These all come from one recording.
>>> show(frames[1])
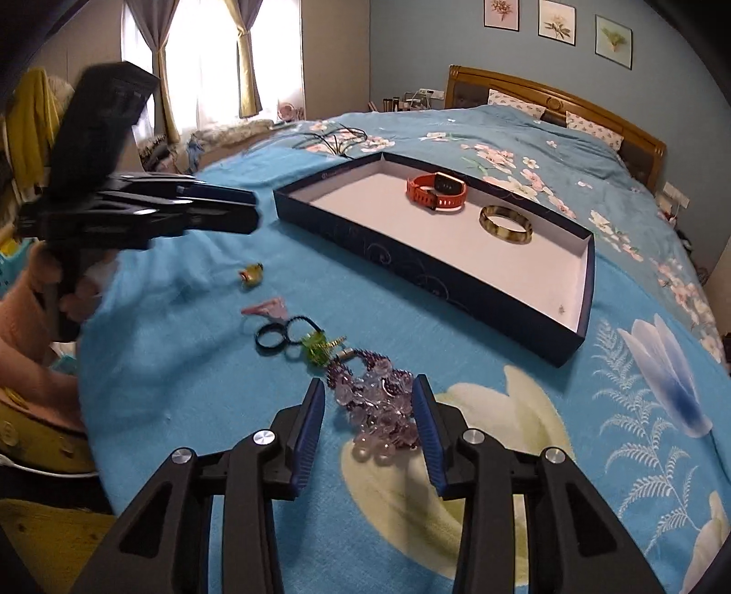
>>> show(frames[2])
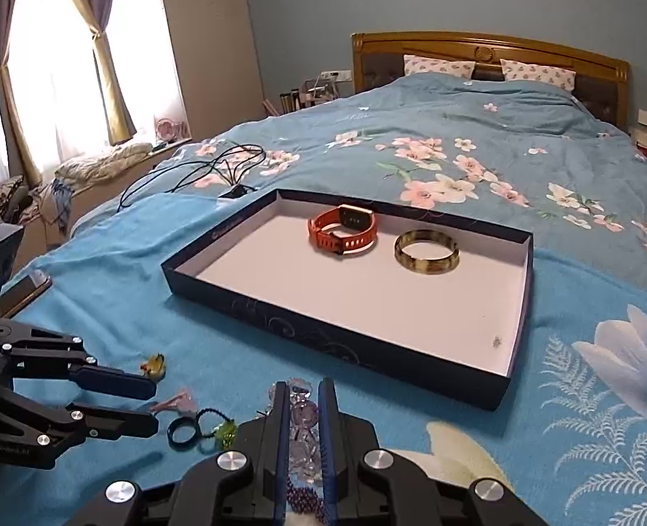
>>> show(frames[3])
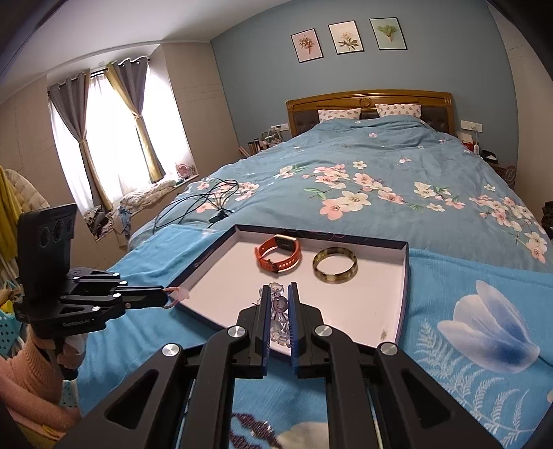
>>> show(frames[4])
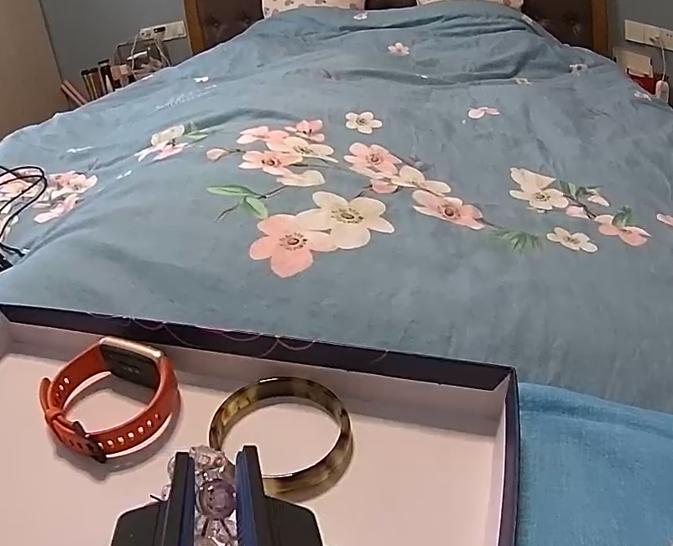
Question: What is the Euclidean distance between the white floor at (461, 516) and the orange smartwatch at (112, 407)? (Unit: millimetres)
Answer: Close to 174 mm.

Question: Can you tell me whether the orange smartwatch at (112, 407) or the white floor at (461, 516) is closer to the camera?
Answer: Looks like the white floor.

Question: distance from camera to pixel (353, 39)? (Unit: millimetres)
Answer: Depth: 1580 mm.

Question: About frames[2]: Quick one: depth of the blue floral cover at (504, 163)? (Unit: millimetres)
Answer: Estimated at 817 mm.

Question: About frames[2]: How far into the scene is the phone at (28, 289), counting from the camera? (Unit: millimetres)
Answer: Approximately 355 mm.

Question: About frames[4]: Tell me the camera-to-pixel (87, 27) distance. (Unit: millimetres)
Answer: Its depth is about 2304 mm.

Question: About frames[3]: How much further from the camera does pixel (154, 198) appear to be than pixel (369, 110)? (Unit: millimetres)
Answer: It's 352 mm deeper.

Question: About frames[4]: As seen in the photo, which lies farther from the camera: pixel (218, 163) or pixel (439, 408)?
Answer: Pixel (218, 163) is the more distant one.

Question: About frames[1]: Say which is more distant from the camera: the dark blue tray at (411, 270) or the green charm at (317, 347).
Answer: I think the dark blue tray.

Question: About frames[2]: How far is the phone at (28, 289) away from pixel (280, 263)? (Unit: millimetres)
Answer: The distance is about 347 mm.

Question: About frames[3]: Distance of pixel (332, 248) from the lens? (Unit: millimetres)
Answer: Estimated at 303 mm.

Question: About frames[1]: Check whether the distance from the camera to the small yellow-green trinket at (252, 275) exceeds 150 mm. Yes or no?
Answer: yes

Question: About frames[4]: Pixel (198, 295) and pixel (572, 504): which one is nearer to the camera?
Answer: Pixel (572, 504) is nearer the lens.

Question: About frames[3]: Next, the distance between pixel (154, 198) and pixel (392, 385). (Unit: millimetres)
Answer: I get 2382 mm.

